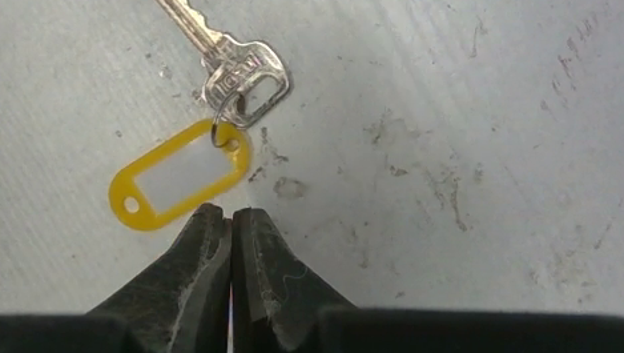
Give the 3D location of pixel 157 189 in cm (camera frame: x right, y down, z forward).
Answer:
(-4.9, 0.4, 18.0)

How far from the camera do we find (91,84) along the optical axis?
17.4 centimetres

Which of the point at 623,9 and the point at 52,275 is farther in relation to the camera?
the point at 52,275

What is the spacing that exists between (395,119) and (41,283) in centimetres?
12.8

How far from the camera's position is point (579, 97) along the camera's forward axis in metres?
0.17

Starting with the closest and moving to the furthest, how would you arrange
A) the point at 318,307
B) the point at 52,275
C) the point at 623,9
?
1. the point at 318,307
2. the point at 623,9
3. the point at 52,275

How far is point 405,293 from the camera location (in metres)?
0.18

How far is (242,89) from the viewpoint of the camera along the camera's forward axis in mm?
173

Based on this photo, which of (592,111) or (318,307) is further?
(592,111)

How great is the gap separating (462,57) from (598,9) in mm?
38

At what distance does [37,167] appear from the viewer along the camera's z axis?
180 mm

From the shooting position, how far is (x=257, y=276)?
9.5 cm

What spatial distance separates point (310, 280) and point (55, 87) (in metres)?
0.12

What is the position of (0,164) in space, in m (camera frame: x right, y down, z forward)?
(-0.103, -0.004, 0.180)

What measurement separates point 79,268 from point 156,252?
0.03m

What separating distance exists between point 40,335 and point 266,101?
0.14m

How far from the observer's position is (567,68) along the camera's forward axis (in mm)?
169

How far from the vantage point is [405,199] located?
0.18 meters

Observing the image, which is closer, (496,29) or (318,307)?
(318,307)

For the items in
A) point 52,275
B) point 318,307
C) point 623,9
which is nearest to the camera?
point 318,307

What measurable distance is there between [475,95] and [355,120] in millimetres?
35

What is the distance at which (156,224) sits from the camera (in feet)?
0.60

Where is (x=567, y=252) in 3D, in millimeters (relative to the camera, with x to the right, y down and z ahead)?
(74, 22, 180)
